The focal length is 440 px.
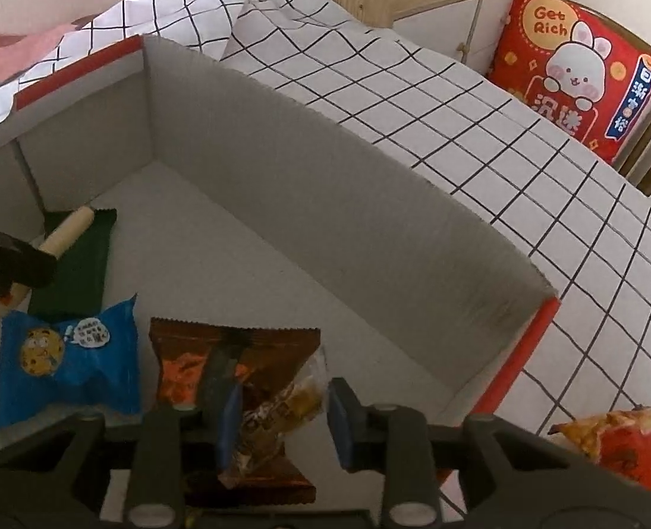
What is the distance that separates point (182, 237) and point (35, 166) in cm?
10.8

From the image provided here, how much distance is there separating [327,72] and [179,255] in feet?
0.850

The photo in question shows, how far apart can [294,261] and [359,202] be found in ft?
0.259

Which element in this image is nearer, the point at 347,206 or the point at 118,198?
the point at 347,206

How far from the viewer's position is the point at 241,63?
414 mm

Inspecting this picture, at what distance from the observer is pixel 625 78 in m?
0.670

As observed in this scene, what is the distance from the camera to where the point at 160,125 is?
284 mm

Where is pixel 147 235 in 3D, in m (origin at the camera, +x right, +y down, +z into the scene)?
(-0.116, -0.020, 0.273)

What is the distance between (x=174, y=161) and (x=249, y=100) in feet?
0.356

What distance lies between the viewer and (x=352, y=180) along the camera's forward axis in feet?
0.658

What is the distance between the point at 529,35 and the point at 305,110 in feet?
2.590

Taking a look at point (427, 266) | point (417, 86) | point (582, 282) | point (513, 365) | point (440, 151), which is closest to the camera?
point (513, 365)

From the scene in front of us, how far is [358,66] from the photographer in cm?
43.0

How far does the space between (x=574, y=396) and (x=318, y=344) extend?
0.175 metres

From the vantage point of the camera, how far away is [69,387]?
179 mm

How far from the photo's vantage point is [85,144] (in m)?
0.252

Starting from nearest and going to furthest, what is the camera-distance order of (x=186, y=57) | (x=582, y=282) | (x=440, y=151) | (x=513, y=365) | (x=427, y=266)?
1. (x=513, y=365)
2. (x=427, y=266)
3. (x=186, y=57)
4. (x=582, y=282)
5. (x=440, y=151)

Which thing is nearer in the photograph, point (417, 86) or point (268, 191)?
point (268, 191)

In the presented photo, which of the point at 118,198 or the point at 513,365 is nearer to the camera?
the point at 513,365

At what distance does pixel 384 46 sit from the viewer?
0.447 m

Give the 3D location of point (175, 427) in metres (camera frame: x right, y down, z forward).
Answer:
(-0.030, 0.033, 0.081)

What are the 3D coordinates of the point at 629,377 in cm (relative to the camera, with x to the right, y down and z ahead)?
(21.9, 7.6, 25.3)

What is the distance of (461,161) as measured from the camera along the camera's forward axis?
356 mm
